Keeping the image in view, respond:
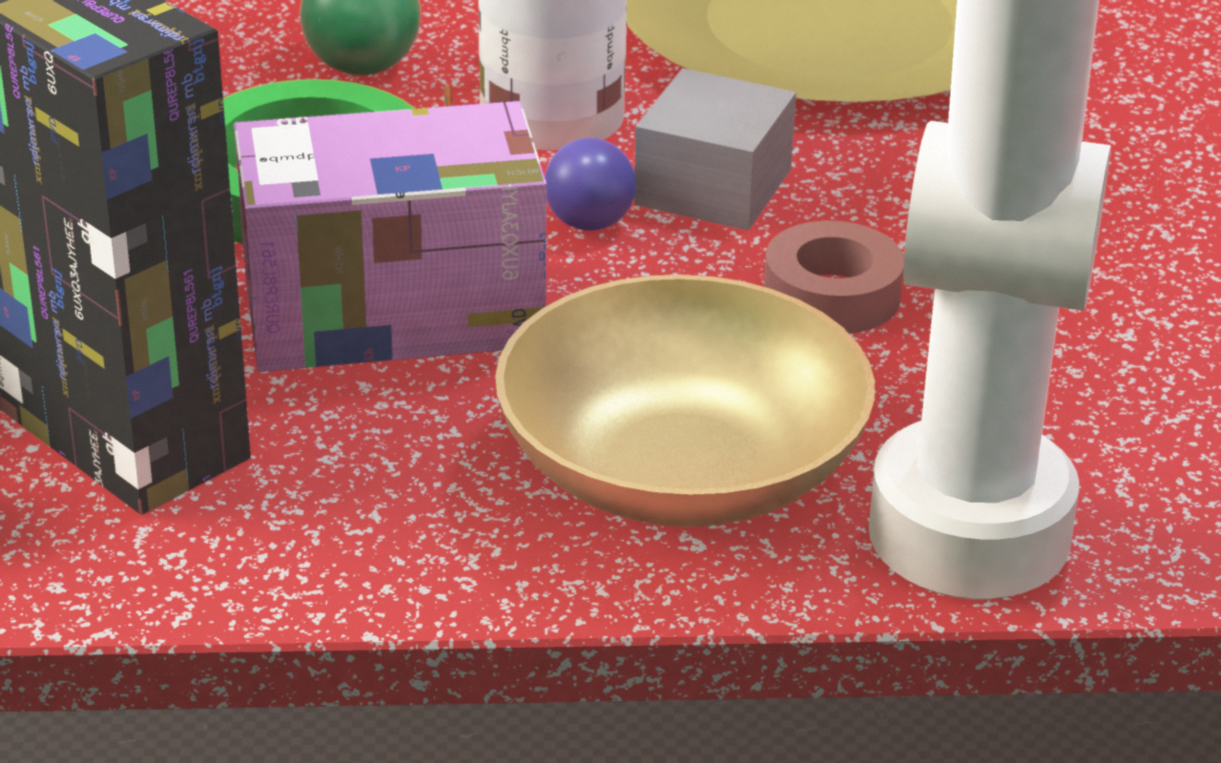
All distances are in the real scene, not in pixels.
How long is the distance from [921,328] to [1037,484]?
0.156m

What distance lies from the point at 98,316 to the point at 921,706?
1.151m

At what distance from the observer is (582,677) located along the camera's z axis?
37.49 inches

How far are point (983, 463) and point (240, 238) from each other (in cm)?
36.6

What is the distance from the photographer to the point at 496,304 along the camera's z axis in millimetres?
1074

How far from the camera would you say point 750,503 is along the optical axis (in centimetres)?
95.6

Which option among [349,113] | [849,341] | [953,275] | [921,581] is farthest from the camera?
[349,113]

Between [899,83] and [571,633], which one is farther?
[899,83]

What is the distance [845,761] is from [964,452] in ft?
3.396

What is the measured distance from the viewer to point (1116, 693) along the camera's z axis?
201.1 centimetres

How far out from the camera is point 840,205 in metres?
1.184

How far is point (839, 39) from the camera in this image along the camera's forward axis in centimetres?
130.2

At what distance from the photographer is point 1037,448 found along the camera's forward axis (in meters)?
0.953

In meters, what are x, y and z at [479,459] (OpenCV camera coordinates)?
(-0.050, 0.030, 1.029)

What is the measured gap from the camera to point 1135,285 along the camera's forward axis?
1135mm

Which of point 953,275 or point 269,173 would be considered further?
point 269,173

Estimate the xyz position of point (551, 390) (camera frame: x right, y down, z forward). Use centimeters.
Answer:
(-2.3, 0.4, 103.7)

